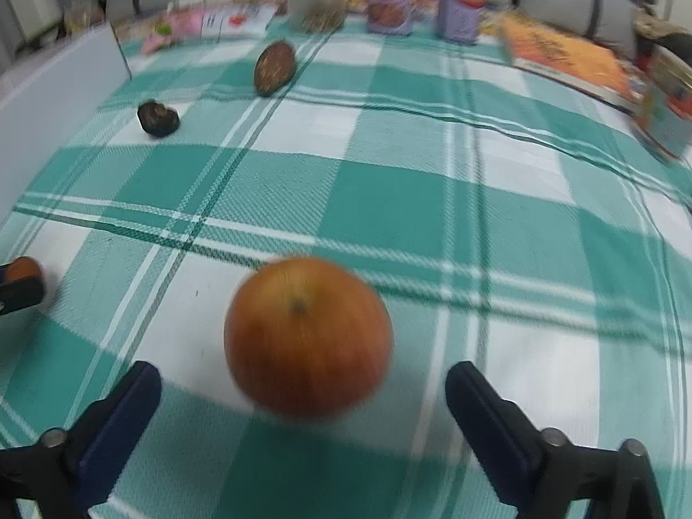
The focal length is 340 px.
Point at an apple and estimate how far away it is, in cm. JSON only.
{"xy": [306, 331], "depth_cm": 10.8}
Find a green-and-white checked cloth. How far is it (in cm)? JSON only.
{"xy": [522, 241], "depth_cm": 18.0}
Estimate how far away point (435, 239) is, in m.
0.189
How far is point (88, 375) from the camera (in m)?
0.163
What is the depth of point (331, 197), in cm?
21.6
